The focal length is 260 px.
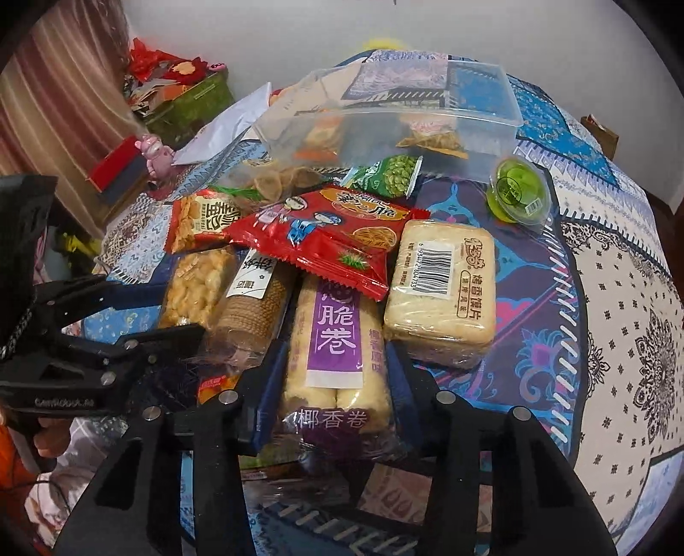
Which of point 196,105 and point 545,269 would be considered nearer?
point 545,269

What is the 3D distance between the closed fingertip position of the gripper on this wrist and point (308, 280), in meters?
0.044

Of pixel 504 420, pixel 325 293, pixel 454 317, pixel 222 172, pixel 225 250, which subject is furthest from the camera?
pixel 222 172

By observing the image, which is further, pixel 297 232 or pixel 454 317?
pixel 297 232

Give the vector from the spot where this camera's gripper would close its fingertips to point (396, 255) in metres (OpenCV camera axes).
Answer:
(0.033, -0.052, 0.012)

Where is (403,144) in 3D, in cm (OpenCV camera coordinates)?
(6.0, -12.1, 20.1)

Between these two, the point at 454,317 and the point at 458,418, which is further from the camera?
the point at 454,317

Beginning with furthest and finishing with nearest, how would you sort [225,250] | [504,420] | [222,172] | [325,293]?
[222,172] → [225,250] → [325,293] → [504,420]

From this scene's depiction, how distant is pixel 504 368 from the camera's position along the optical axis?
0.116 meters

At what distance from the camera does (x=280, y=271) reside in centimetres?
15.6

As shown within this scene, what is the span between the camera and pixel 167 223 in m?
0.338

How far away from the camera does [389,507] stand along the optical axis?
87 mm

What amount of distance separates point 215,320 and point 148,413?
80 millimetres

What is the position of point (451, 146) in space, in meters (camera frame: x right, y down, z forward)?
(0.096, -0.113, 0.181)

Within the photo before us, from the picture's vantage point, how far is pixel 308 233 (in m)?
0.136

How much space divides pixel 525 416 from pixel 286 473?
0.109m

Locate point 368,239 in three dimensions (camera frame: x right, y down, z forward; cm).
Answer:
(1.8, -2.4, 14.0)

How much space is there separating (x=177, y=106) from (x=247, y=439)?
1590 millimetres

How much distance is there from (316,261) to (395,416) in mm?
78

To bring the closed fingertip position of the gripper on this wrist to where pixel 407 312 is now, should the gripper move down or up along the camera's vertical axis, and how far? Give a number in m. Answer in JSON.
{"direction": "up", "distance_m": 0.023}

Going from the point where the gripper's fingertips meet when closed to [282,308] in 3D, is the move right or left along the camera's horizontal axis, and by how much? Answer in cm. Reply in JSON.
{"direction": "left", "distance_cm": 3.1}

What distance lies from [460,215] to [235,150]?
36.0cm

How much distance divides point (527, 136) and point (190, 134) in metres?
1.564

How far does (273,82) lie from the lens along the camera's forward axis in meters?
1.208

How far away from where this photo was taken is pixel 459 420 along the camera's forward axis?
0.209 ft

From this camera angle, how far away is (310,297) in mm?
133

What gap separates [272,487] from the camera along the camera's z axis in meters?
0.103
